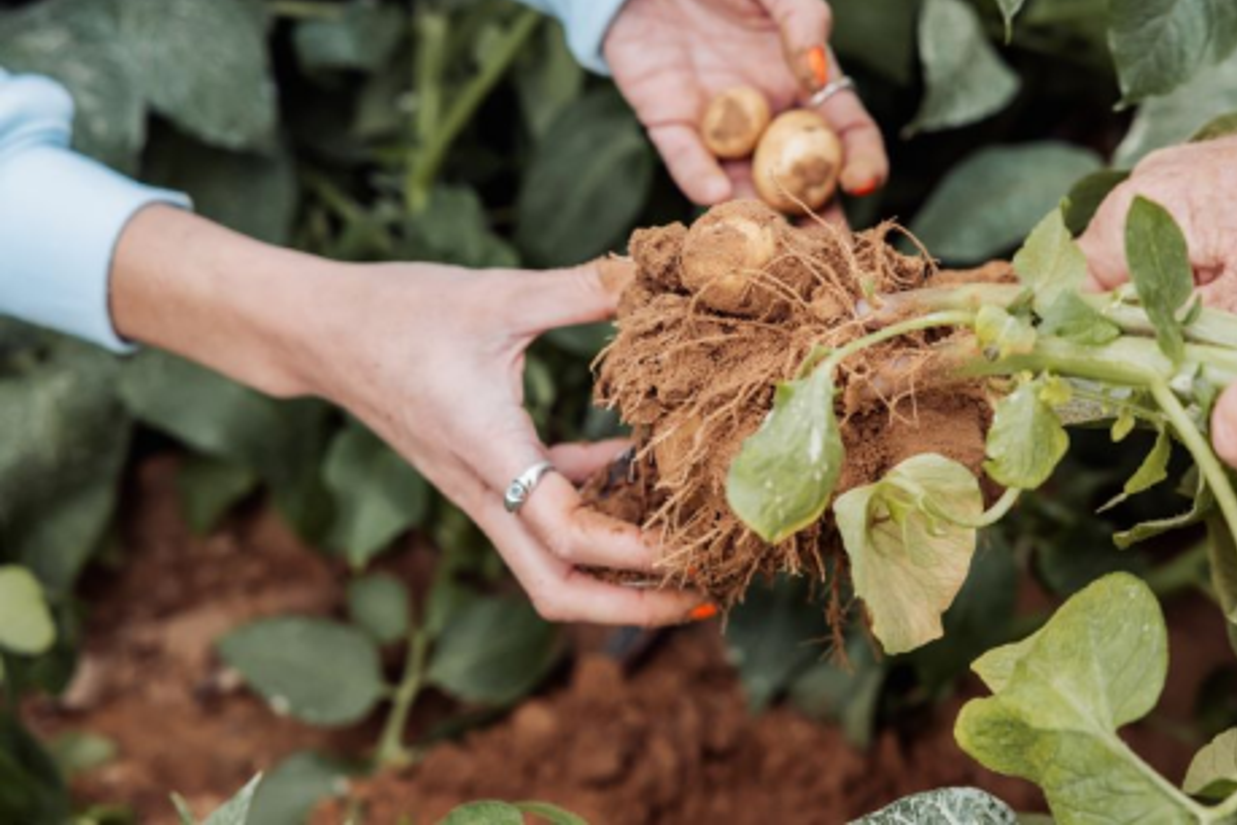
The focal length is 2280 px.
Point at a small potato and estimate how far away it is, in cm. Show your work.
Location: (734, 257)
Edge pixels: (712, 308), (755, 203)
Size in the image = √((755 - 712)² + (308 - 203)²) = 113 px
True size ≈ 3.4 cm
Distance from the camera = focal length × true size / size in the image = 2280 × 3.4 / 113 = 68.6 cm
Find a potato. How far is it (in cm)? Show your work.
Location: (799, 163)
Edge pixels: (788, 214), (809, 111)
Size in the image = √((809 - 788)² + (214 - 111)²) = 105 px
True size ≈ 3.7 cm
Distance from the camera = focal length × true size / size in the image = 2280 × 3.7 / 105 = 80.3 cm
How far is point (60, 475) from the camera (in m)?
1.027
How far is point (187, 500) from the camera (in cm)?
110.9
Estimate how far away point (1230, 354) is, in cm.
62.1
